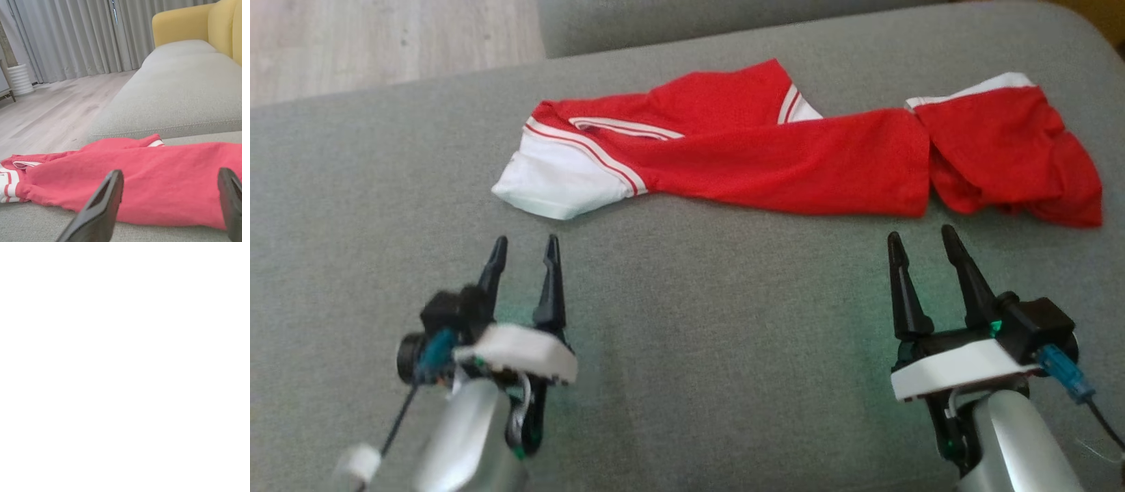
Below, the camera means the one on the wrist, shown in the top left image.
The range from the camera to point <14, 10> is 377.6 cm.
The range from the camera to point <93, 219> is 8.0 cm.
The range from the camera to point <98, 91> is 274.4 cm.
